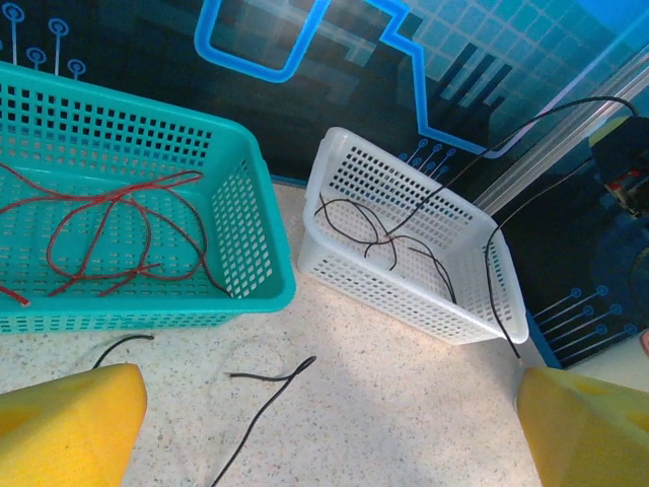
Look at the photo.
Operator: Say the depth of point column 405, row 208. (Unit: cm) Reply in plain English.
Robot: The depth of point column 405, row 208 is 68.5 cm.
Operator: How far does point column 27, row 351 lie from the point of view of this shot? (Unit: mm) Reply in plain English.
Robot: Seen from the camera, point column 27, row 351 lies at a depth of 327 mm.
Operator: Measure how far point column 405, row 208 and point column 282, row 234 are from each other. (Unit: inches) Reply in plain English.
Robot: From point column 405, row 208 to point column 282, row 234 it is 13.2 in.
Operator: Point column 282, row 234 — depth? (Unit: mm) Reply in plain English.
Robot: From the lens, point column 282, row 234 is about 408 mm away.
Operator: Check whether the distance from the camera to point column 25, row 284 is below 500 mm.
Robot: yes
